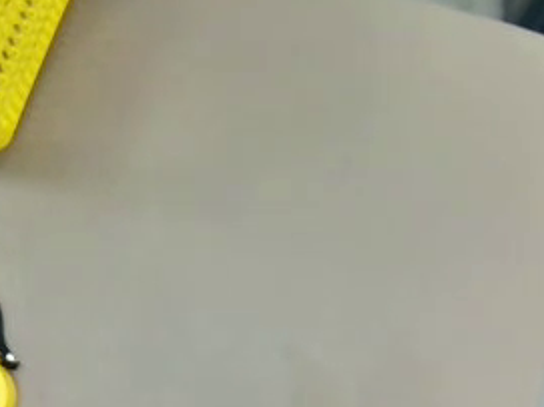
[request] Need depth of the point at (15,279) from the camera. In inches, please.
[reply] around 21.5 inches
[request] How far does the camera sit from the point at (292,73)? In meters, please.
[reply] around 0.595 meters
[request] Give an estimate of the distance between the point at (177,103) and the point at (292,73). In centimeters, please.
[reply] around 9.7 centimeters
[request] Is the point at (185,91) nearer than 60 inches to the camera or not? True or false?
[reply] true
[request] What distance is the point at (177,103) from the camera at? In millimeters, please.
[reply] around 588 millimeters
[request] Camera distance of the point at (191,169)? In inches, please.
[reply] around 22.5 inches
